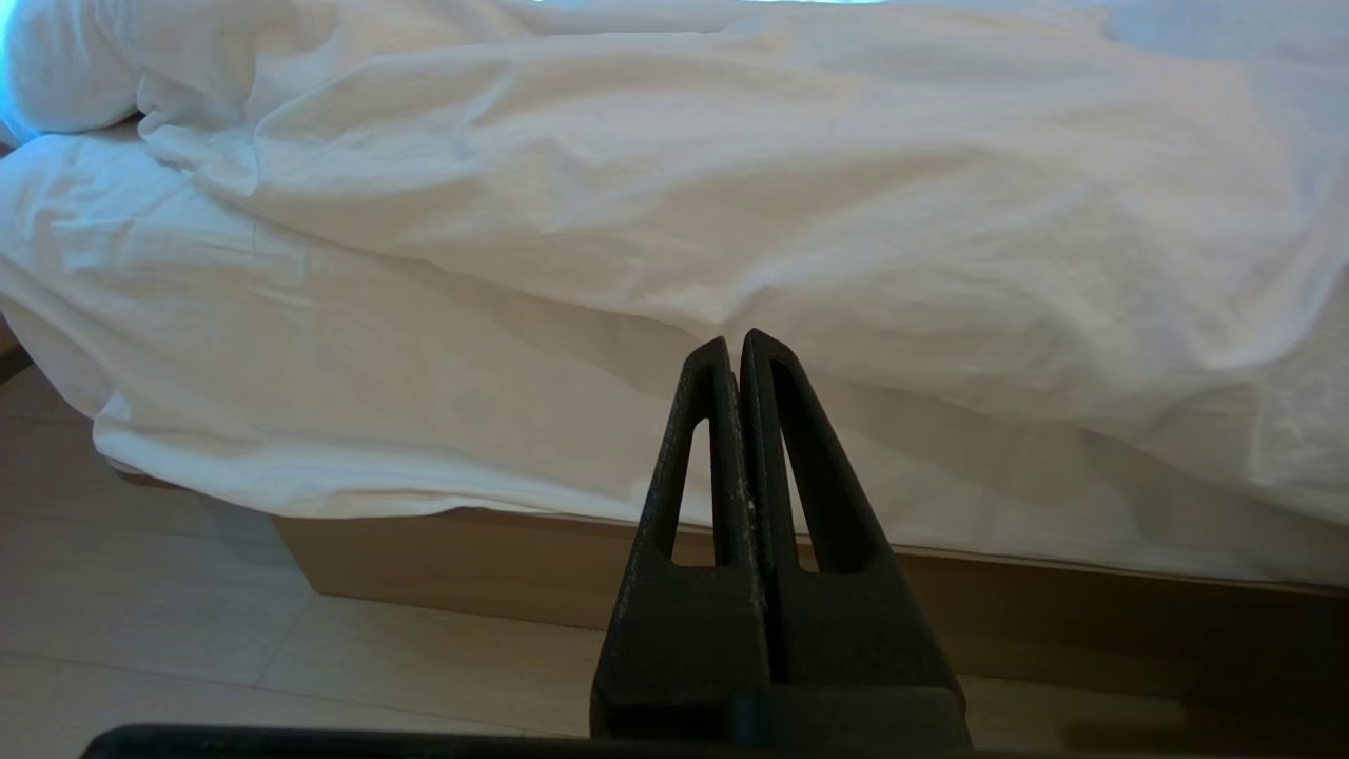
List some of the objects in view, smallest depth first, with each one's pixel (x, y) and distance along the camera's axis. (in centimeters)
- white duvet: [1127, 222]; 35.0 cm
- bed: [1063, 283]; 35.2 cm
- white bed sheet: [214, 349]; 56.3 cm

